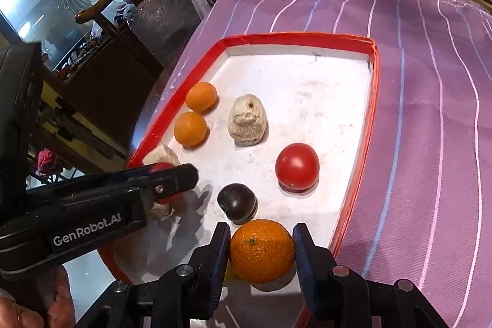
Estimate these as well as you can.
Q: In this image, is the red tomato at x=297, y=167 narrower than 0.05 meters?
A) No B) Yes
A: B
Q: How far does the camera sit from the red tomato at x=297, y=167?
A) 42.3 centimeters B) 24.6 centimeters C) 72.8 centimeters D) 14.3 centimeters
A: D
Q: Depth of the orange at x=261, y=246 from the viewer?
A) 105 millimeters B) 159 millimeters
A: A
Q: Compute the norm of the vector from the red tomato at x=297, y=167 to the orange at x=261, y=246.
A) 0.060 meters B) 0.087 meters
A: A
